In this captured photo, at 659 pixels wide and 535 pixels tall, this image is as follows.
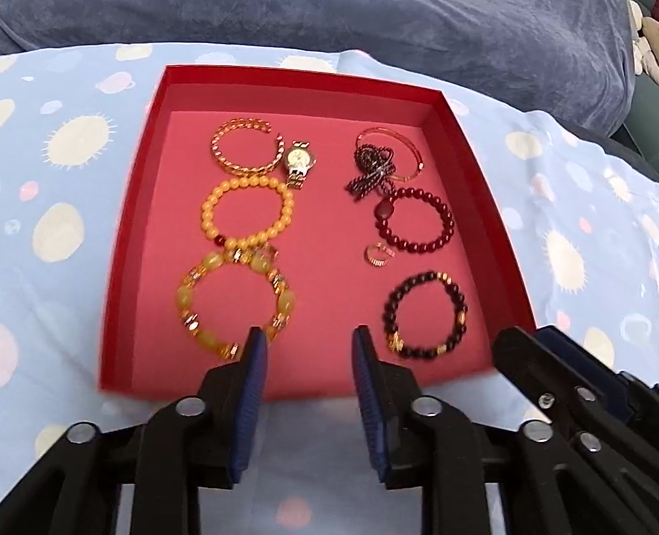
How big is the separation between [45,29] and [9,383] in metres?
0.828

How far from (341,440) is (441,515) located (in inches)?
6.32

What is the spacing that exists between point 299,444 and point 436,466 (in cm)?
14.9

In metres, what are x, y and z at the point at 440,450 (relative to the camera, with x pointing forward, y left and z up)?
(0.067, -0.023, -0.037)

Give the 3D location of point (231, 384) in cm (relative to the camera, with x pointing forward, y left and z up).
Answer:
(9.3, 2.5, -3.1)

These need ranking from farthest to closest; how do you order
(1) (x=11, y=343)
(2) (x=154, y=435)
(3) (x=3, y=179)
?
(3) (x=3, y=179)
(1) (x=11, y=343)
(2) (x=154, y=435)

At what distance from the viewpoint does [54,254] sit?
0.674ft

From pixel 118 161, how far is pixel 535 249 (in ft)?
1.185

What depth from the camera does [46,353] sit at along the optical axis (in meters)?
0.177

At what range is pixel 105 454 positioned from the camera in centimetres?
6.5

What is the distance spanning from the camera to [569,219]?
0.333 metres

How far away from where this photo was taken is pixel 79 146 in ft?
0.814

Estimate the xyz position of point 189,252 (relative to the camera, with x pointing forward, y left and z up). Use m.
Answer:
(0.230, 0.091, 0.009)

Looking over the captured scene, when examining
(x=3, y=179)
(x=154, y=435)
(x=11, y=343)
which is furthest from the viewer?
(x=3, y=179)

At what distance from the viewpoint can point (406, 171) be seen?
0.306m

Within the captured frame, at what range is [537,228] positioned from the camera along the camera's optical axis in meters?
0.309

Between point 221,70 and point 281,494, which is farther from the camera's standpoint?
point 221,70

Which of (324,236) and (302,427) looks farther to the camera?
(324,236)

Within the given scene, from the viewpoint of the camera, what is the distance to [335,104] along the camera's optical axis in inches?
11.88

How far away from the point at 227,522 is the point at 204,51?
0.418 metres

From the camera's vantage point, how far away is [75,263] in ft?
0.680

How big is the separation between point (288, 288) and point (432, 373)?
0.354 ft

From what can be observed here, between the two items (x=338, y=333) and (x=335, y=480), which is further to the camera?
(x=338, y=333)
